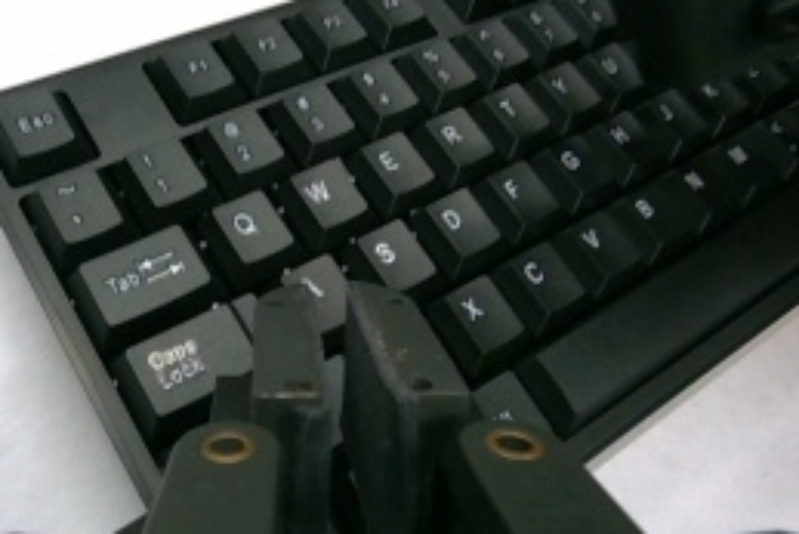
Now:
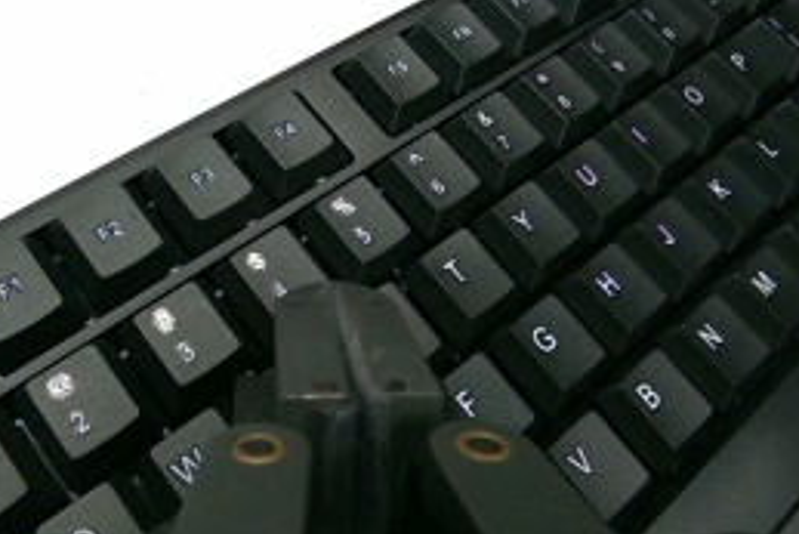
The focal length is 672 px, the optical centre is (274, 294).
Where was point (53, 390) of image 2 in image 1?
[229, 132]
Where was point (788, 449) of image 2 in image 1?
[748, 262]
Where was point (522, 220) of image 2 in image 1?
[560, 86]
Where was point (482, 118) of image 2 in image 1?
[535, 18]
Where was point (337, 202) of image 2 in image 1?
[427, 53]
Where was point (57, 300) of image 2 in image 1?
[230, 79]
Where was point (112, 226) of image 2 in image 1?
[269, 43]
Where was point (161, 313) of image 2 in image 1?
[301, 99]
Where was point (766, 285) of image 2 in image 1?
[741, 156]
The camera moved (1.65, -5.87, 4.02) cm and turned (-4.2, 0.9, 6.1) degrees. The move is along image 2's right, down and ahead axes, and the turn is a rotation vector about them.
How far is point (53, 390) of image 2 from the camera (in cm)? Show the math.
Match in image 1: (229, 132)
Lens distortion: small
Corrected for the turn = (229, 132) rotated by (4.2, -0.9, -6.1) degrees = (197, 85)
Disparity in y = 85 - 390 = -305 px
Pixels from centre = 85 - 294 = -209 px
Depth = (focal length * move down - pixels from centre * move ahead) / disparity = (672 * (-5.87) - (-209) * 4.02) / (-305) = (-3944.64 - (-840.18)) / (-305) = -3104.46 / (-305) = 10.2 cm
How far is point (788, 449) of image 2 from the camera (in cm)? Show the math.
Match in image 1: (748, 262)
Lens distortion: small
Corrected for the turn = (748, 262) rotated by (4.2, -0.9, -6.1) degrees = (728, 163)
Disparity in y = 163 - 449 = -286 px
Pixels from centre = 163 - 294 = -131 px
Depth = (focal length * move down - pixels from centre * move ahead) / disparity = (672 * (-5.87) - (-131) * 4.02) / (-286) = (-3944.64 - (-526.62)) / (-286) = -3418.02 / (-286) = 12.0 cm
